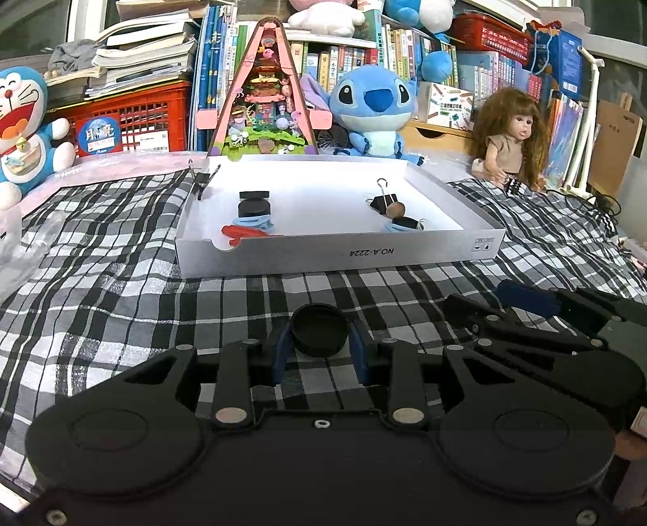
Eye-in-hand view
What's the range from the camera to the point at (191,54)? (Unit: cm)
Somewhere near 41.2 cm.

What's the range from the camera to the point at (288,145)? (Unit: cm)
Somewhere near 46.8 cm.

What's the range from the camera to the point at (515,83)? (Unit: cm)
Somewhere near 57.3 cm.

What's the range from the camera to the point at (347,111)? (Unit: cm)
Somewhere near 45.7 cm.

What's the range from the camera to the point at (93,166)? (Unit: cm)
Somewhere near 39.9 cm.

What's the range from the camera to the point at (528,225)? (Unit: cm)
Somewhere near 38.2 cm.

